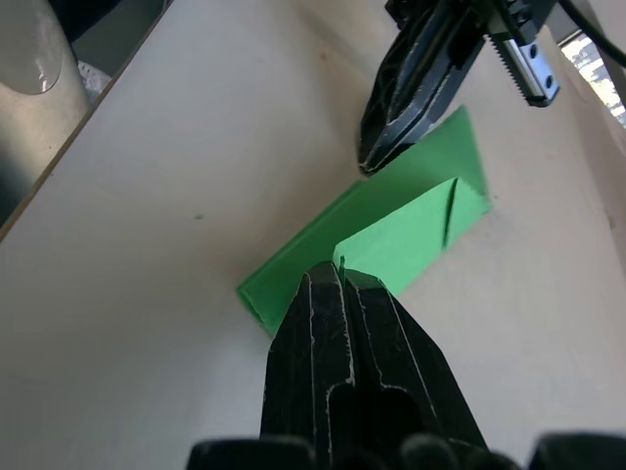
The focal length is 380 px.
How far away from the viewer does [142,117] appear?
0.113m

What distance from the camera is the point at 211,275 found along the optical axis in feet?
0.354

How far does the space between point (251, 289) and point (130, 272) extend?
3.3 cm

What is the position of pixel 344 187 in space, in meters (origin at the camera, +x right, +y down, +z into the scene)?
(0.012, -0.017, 0.149)

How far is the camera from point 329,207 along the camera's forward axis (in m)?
0.139

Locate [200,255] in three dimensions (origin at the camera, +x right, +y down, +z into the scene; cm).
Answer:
(-3.2, 0.6, 10.8)

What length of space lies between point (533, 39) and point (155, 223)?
159 millimetres

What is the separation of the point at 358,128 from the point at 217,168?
0.074m

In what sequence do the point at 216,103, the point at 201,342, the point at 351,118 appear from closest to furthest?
the point at 201,342, the point at 216,103, the point at 351,118

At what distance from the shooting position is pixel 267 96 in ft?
0.476

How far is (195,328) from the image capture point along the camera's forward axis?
0.326 feet

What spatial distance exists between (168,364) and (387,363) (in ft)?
0.187

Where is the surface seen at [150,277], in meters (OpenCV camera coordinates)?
(-0.042, 0.012, 0.098)

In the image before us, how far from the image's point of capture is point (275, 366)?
6.5 centimetres

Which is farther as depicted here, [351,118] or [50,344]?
[351,118]

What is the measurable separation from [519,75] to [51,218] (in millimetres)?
183

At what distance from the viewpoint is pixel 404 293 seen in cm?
14.2

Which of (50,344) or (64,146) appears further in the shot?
(64,146)

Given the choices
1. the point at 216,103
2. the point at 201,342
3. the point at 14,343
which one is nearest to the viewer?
the point at 14,343

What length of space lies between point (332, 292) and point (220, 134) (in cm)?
7.4

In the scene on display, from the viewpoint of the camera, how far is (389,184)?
0.495 ft

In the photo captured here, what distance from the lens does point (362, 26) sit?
20.8 centimetres

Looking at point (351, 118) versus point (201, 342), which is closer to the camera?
point (201, 342)
